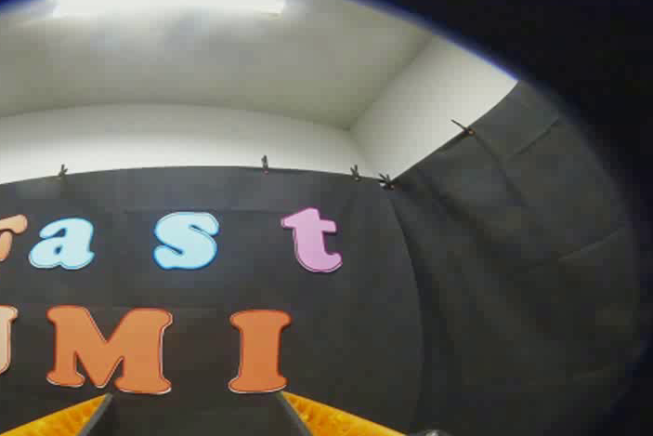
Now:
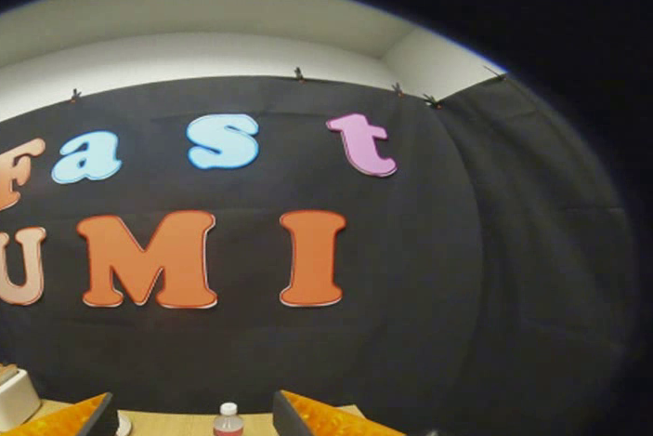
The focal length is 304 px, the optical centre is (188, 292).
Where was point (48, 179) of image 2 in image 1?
[26, 260]
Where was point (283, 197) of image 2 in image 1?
[235, 296]
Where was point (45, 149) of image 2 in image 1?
[27, 228]
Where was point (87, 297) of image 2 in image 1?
[51, 376]
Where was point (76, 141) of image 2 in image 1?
[55, 225]
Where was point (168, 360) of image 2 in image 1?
out of view
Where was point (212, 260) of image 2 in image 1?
[167, 353]
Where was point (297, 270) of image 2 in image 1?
[245, 362]
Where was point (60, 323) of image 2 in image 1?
[23, 393]
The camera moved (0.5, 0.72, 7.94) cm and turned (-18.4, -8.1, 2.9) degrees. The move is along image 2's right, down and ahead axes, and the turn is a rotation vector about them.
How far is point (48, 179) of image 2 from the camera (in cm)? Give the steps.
In image 1: (26, 260)
Lens distortion: too large to triangulate
Depth by eye ≈ 80.4 cm
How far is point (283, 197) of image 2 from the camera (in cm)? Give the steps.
In image 1: (235, 296)
Lens distortion: too large to triangulate
Depth by eye ≈ 71.3 cm
